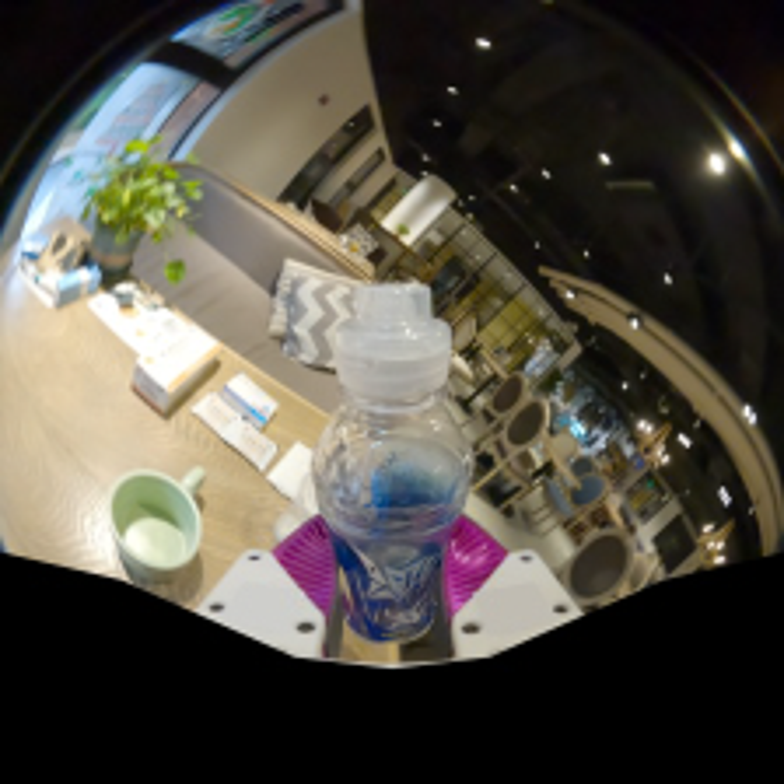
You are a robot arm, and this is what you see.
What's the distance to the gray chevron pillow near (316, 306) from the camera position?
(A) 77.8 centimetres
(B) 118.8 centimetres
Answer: B
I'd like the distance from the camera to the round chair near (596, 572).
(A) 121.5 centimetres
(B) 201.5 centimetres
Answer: A
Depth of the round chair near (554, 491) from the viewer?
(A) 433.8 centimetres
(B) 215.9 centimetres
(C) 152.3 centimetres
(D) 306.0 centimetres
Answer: D
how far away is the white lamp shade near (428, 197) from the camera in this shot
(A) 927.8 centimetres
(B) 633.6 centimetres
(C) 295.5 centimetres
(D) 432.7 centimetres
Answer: D
